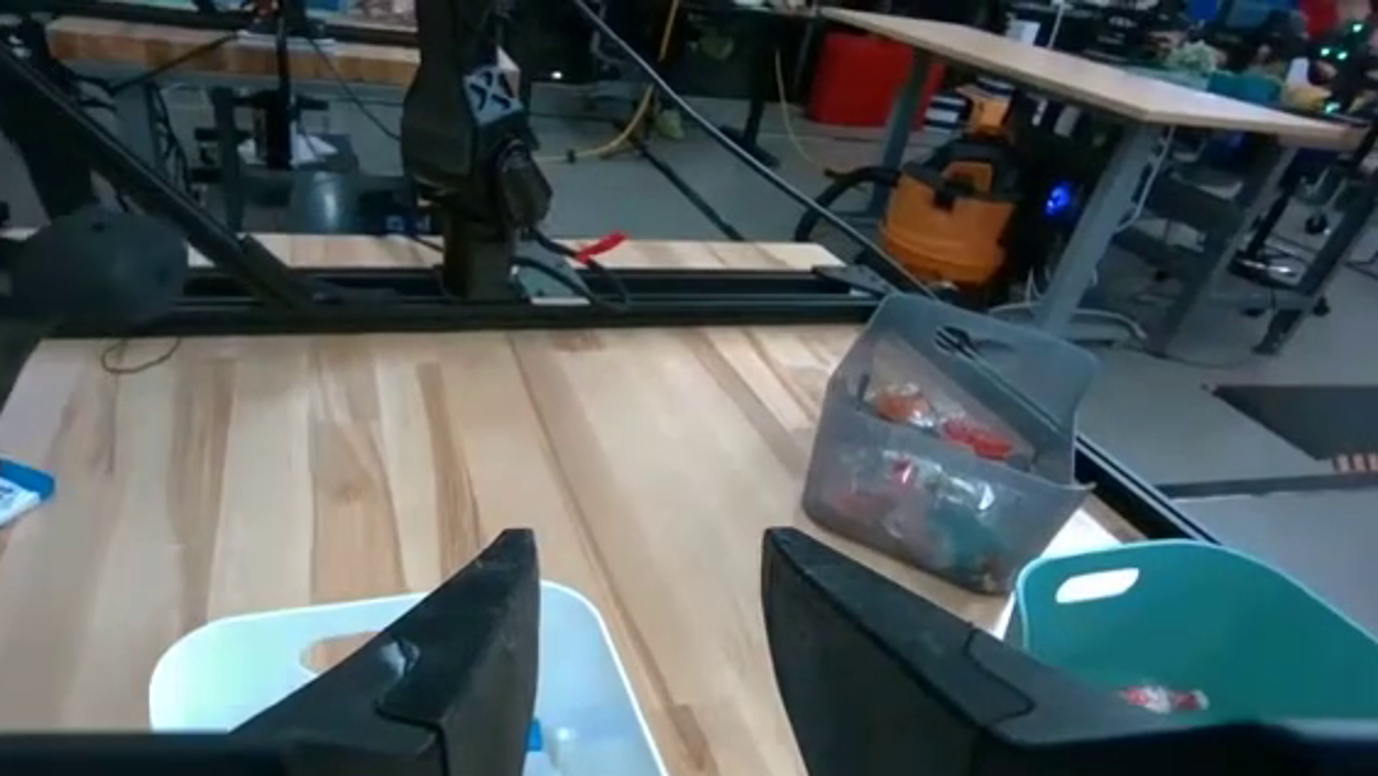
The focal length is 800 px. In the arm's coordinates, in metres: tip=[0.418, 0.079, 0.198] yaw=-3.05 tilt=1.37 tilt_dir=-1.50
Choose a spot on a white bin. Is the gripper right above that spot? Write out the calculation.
White bin: at (226, 671)
Spot straight below the gripper: below the picture
Gap right in the picture ≈ -0.113 m
Gap up in the picture ≈ 0.088 m
Picture right, in the arm's axes = (cos(yaw), sin(yaw)) = (cos(-3.05), sin(-3.05)) = (-0.996, -0.091)
Picture up, in the arm's axes = (-sin(yaw), cos(yaw)) = (0.091, -0.996)
Move = gap right × picture right + gap up × picture up = -0.113 × (-0.996, -0.091) + 0.088 × (0.091, -0.996) = (0.121, -0.077) m
Goal = tip + move = (0.418, 0.079) + (0.121, -0.077) = (0.539, 0.002) m
Length of the move = √(0.121² + (-0.077)²) = 0.143 m
Lined up (within 0.02 m)? 0.143 ≥ 0.02, so no
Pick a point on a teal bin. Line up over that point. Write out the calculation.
Teal bin: at (1151, 613)
Spot straight below the gripper: below the picture
Gap right in the picture ≈ 0.261 m
Gap up in the picture ≈ 0.179 m
Picture right, in the arm's axes = (cos(yaw), sin(yaw)) = (cos(-3.05), sin(-3.05)) = (-0.996, -0.091)
Picture up, in the arm's axes = (-sin(yaw), cos(yaw)) = (0.091, -0.996)
Move = gap right × picture right + gap up × picture up = 0.261 × (-0.996, -0.091) + 0.179 × (0.091, -0.996) = (-0.244, -0.202) m
Goal = tip + move = (0.418, 0.079) + (-0.244, -0.202) = (0.174, -0.123) m
Length of the move = √((-0.244)² + (-0.202)²) = 0.317 m
Lined up before the move (within 0.02 m)? 0.317 ≥ 0.02, so no
